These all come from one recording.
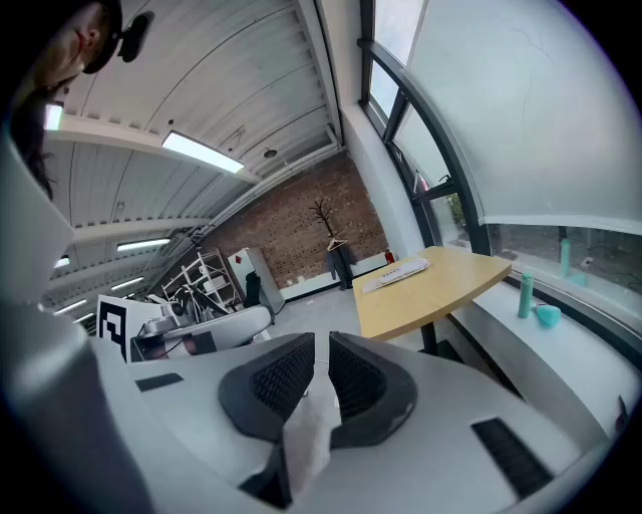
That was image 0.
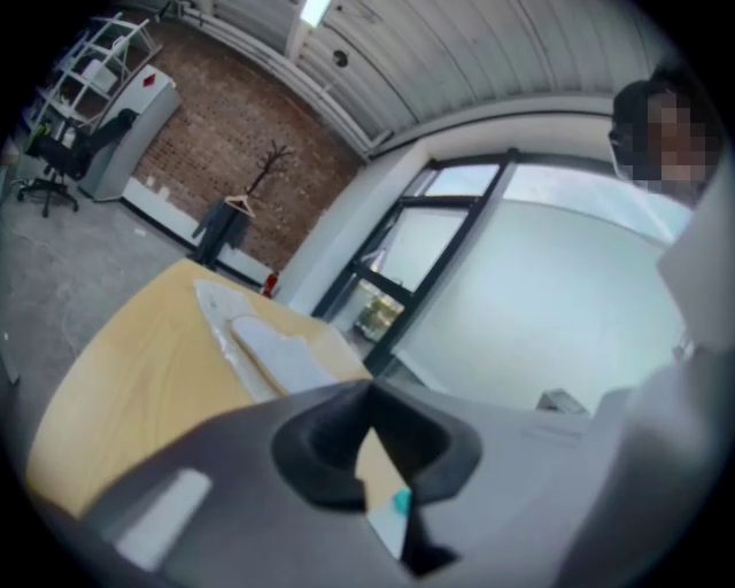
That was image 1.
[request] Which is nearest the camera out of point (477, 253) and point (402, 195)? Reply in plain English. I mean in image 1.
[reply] point (477, 253)
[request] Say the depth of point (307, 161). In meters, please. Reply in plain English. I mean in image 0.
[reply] Looks like 2.57 meters.
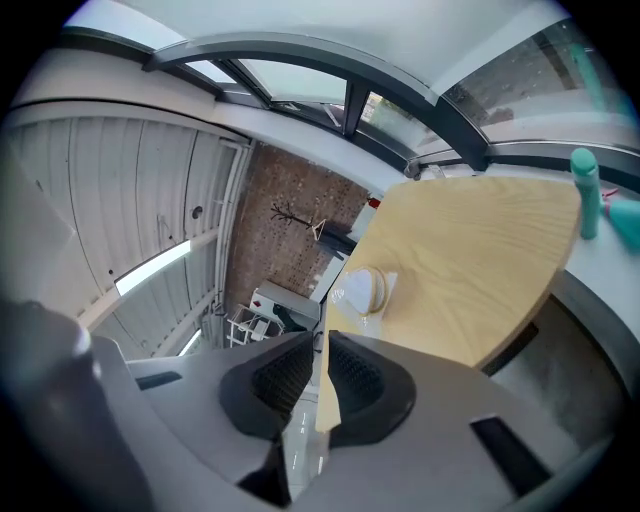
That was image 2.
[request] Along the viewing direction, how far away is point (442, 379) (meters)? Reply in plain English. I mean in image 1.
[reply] The camera is 0.79 meters from point (442, 379).
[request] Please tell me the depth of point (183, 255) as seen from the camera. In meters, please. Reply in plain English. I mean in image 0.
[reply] 3.84 meters, roughly.
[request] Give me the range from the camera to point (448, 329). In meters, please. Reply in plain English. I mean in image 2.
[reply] 0.14 meters.
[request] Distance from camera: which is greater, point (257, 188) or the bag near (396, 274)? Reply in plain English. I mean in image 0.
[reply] Point (257, 188) is deeper.
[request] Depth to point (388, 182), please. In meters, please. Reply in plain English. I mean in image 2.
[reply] It's about 1.32 meters away.
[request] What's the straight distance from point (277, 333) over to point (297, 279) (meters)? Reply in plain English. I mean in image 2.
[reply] Roughly 2.06 meters.
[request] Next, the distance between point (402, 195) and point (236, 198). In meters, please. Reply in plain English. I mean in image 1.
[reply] That's roughly 1.87 meters.
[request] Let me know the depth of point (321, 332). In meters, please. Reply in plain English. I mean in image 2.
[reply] Somewhere near 2.65 meters.
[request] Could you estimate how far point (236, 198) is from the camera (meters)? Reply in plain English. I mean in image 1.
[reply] Estimated at 1.53 meters.
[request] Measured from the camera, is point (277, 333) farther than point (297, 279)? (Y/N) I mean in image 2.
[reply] Y
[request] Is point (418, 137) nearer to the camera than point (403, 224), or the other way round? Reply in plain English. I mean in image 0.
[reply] Point (418, 137), I think.
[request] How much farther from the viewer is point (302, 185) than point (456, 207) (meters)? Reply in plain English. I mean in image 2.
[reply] It's 2.27 meters deeper.
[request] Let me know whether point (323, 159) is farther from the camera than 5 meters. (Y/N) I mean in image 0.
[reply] N
